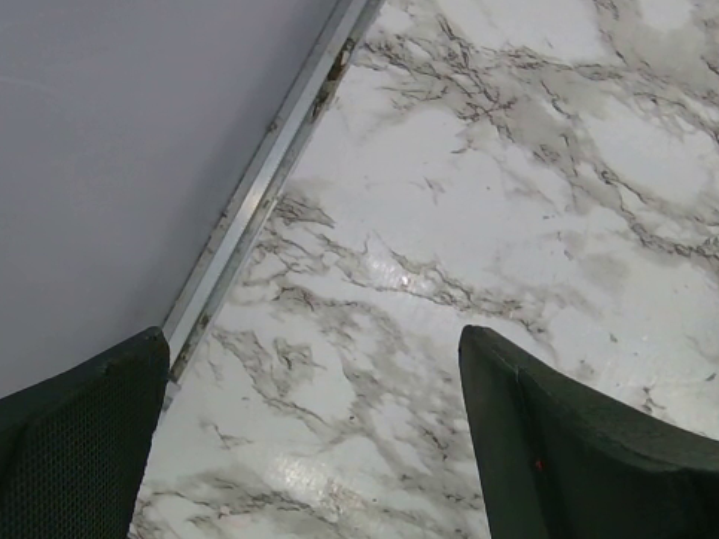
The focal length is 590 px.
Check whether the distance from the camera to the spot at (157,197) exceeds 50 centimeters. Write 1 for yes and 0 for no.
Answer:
0
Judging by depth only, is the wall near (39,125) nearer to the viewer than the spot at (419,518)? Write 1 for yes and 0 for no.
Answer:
1
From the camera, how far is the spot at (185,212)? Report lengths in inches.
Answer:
13.8 inches.
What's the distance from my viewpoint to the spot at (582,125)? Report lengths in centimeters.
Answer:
36.0 centimeters.
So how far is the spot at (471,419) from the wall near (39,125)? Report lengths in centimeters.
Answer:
18.4 centimeters.
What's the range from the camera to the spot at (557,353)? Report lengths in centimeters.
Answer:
34.0 centimeters.
